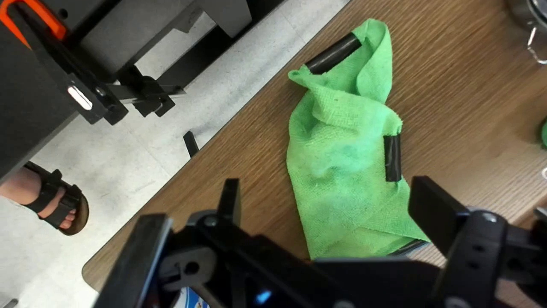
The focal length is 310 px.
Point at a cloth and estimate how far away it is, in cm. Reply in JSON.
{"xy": [357, 223], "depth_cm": 32.2}
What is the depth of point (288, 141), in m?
0.311
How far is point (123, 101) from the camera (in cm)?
25.8
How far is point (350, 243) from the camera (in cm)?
33.0
